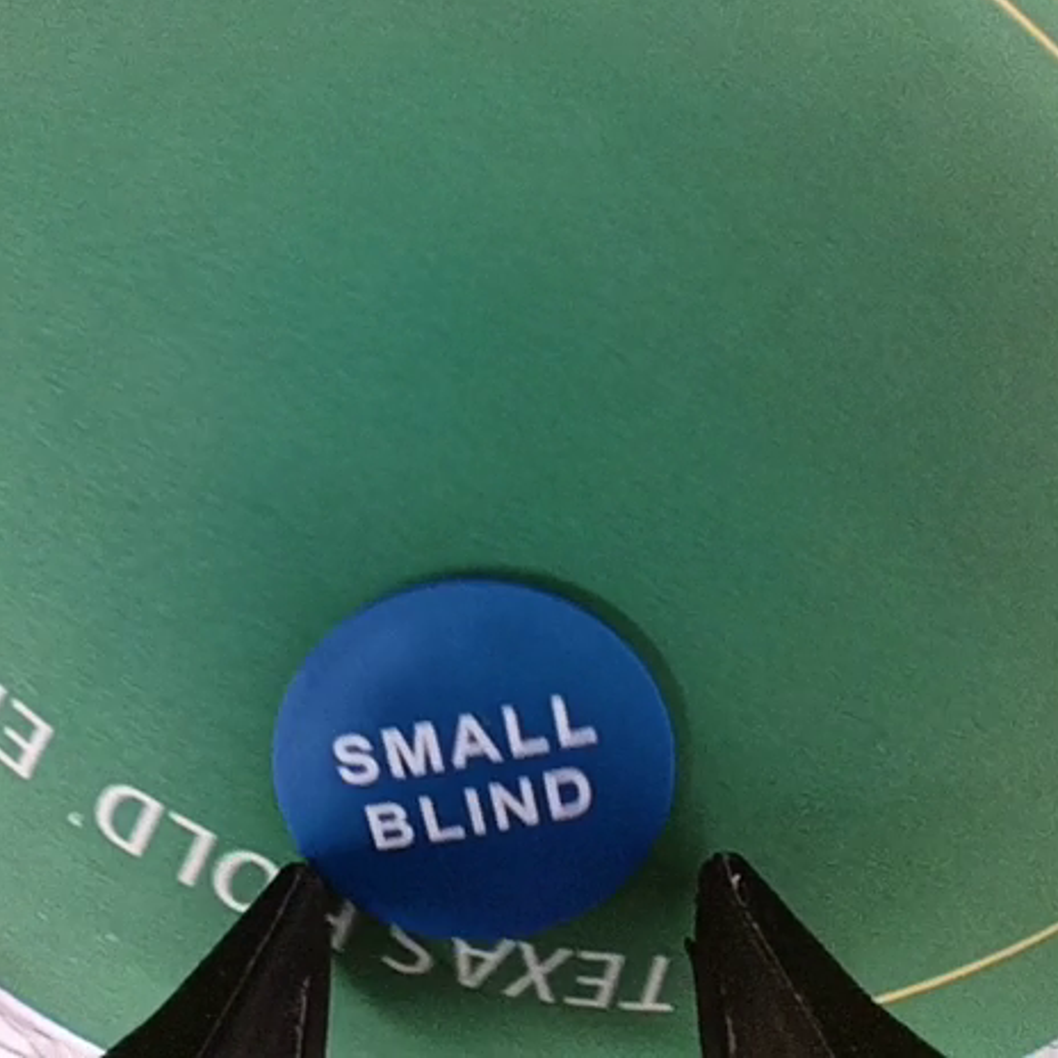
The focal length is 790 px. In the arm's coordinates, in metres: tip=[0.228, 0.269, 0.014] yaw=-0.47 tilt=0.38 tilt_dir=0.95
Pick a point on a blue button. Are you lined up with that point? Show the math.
Blue button: pixel (475, 760)
Spot straight below the gripper: (514, 902)
Gap right in the image ≈ -0.005 m
Gap up in the image ≈ 0.022 m
Image right, in the arm's axes = (cos(yaw), sin(yaw)) = (cos(-0.47), sin(-0.47)) = (0.892, -0.453)
Image up, in the arm's axes = (-sin(yaw), cos(yaw)) = (0.453, 0.892)
Move = gap right × image right + gap up × image up = -0.005 × (0.892, -0.453) + 0.022 × (0.453, 0.892) = (0.006, 0.022) m
Target = tip + move = (0.228, 0.269) + (0.006, 0.022) = (0.234, 0.291) m
Length of the move = √(0.006² + 0.022²) = 0.023 m
Lined up (within 0.02 m)? 0.023 ≥ 0.02, so no
